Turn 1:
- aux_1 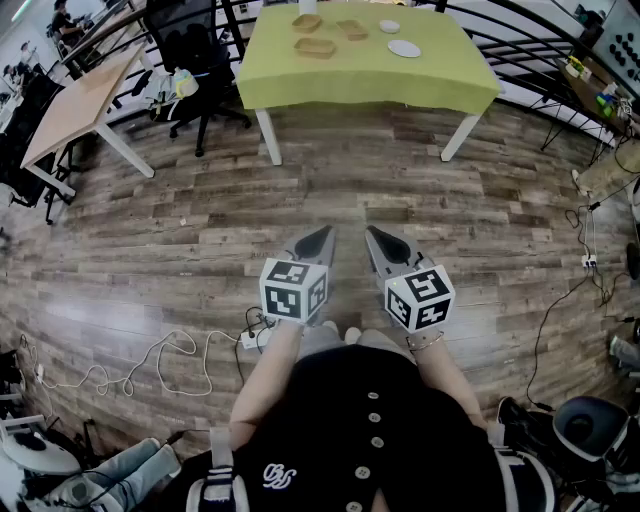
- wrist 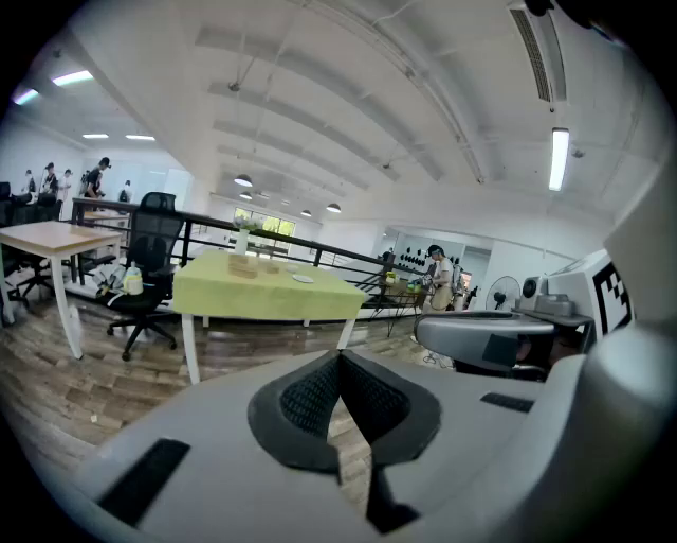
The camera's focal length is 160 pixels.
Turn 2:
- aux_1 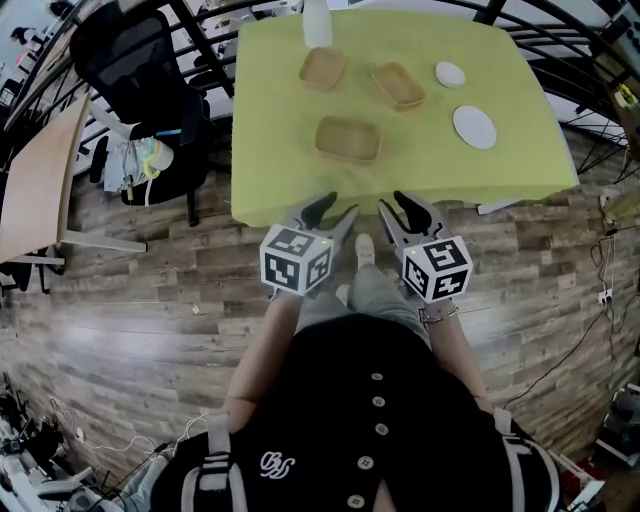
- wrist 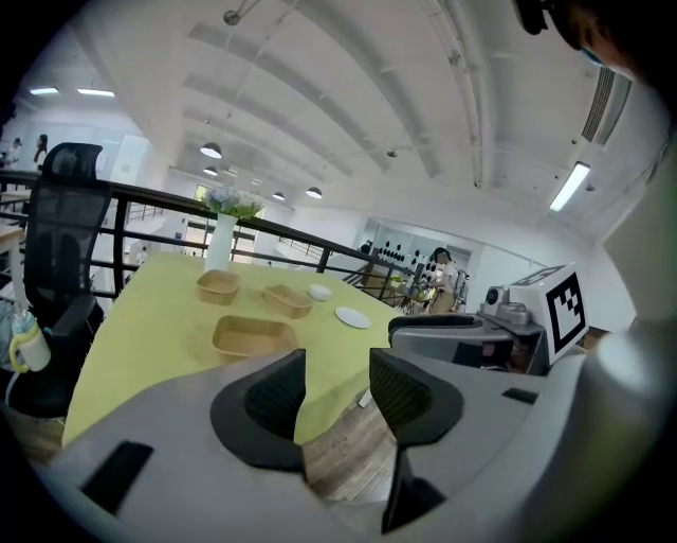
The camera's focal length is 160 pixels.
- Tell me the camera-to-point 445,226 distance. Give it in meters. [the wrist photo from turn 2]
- 3.50 m.
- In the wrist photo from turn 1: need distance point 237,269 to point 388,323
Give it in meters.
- 2.77 m.
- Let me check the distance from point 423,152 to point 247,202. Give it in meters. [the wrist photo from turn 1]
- 6.84 m.
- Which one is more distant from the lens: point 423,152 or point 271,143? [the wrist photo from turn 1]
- Point 271,143.
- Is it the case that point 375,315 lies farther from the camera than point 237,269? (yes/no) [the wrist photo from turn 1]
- Yes.
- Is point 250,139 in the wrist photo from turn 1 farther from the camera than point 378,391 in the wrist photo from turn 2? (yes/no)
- Yes.
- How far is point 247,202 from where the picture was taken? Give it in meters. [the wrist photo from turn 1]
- 6.17 m.
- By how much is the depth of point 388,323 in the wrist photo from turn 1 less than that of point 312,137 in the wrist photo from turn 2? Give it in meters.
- 0.75 m.
